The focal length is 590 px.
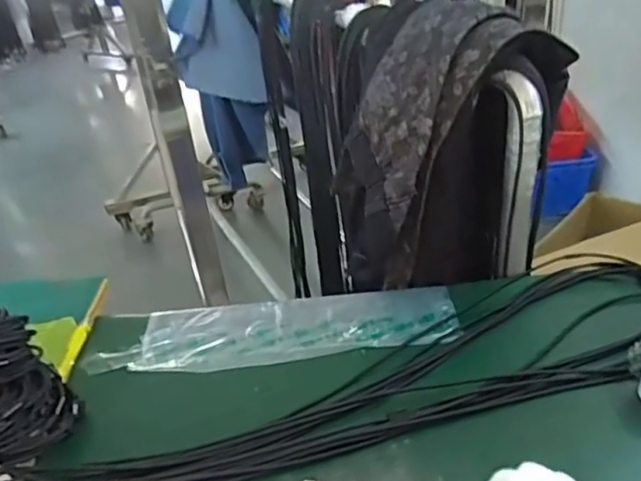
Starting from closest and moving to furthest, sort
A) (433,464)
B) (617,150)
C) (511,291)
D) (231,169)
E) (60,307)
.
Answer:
1. (433,464)
2. (511,291)
3. (60,307)
4. (231,169)
5. (617,150)

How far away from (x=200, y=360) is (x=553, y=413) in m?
0.353

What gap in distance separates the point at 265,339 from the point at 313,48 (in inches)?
19.22

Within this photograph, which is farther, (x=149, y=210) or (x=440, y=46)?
(x=149, y=210)

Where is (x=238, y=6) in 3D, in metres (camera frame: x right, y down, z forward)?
(-0.166, -0.487, 1.305)

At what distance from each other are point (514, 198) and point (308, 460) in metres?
0.350

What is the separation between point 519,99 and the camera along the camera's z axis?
589mm

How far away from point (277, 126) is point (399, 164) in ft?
1.867

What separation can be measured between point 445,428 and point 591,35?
6.354 feet

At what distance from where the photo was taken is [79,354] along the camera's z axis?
63.0cm

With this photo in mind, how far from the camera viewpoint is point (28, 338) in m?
0.582

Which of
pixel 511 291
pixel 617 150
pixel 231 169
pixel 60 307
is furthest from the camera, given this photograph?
pixel 617 150

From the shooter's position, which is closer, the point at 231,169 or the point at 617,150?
the point at 231,169

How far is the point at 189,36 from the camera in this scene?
1.317 m

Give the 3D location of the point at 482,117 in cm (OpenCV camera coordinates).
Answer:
(17.6, -13.2, 63.9)

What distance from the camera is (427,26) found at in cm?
63.0

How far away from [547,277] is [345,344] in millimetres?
262

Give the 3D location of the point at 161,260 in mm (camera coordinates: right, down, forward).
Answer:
(-585, 80, 2278)

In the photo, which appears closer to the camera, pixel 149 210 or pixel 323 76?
pixel 323 76

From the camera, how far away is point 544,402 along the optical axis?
53.4 centimetres

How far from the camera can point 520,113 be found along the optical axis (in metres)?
0.588

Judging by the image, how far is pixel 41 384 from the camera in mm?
564

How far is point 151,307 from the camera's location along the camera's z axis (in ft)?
7.704
